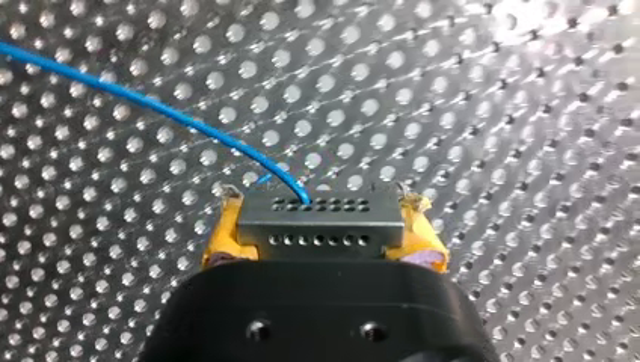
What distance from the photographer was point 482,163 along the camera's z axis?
28.9 centimetres

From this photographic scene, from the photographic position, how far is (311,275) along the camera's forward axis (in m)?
0.09

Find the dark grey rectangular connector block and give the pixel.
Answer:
[317, 227]

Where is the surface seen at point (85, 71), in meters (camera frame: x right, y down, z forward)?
(-0.140, -0.072, 0.270)

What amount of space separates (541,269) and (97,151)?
297 millimetres

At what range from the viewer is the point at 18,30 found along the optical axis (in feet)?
0.87

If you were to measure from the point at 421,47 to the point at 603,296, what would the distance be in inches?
8.09

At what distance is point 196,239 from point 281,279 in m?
0.23

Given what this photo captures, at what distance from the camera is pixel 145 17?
0.26m

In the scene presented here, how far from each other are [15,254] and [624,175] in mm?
399

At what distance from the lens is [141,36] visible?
265 mm

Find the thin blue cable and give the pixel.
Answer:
(150, 106)

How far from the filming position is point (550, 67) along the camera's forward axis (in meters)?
0.27

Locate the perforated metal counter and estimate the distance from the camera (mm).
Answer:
(527, 113), 279 mm

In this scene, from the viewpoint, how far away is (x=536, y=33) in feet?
0.88

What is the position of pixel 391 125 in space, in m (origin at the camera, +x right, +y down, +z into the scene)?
(0.044, -0.043, 0.287)

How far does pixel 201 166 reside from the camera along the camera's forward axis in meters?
0.29
